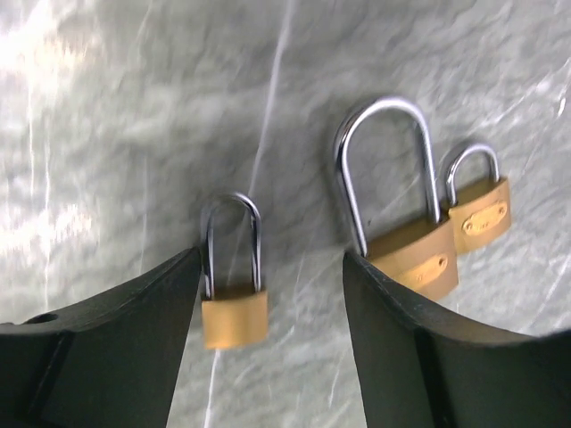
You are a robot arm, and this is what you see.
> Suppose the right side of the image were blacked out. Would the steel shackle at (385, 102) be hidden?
yes
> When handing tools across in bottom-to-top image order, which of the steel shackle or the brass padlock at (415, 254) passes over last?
the steel shackle
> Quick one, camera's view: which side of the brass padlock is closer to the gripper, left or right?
left
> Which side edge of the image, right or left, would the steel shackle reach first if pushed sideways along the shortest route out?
right
